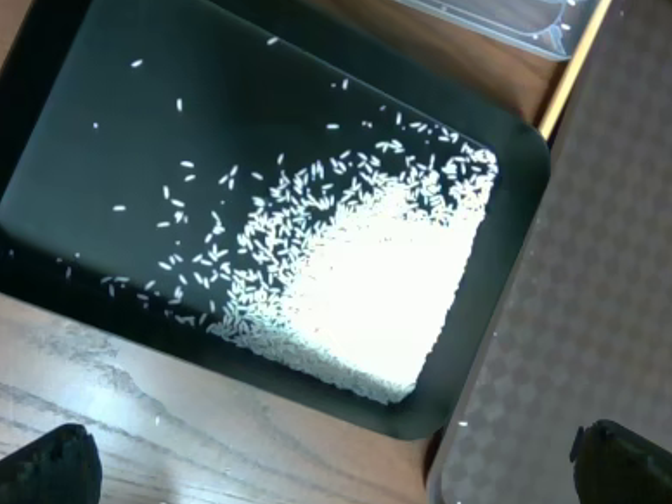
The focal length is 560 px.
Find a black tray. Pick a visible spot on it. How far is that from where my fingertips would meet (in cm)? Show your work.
Where the fingertips would meet: pixel (328, 453), depth ~ 9.5 cm
Black tray: pixel (7, 246), depth ~ 29.2 cm
Ahead = object depth - fingertip depth = 29.2 - 9.5 = 19.7 cm
Right of the fingertips ~ -16.9 cm
Down from the fingertips ~ -3.8 cm
Distance = sqrt(ahead**2 + right**2 + down**2) = sqrt(19.7**2 + (-16.9)**2 + (-3.8)**2) = 26.2 cm
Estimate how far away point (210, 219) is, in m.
0.313
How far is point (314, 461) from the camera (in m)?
0.336
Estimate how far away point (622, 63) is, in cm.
36.2
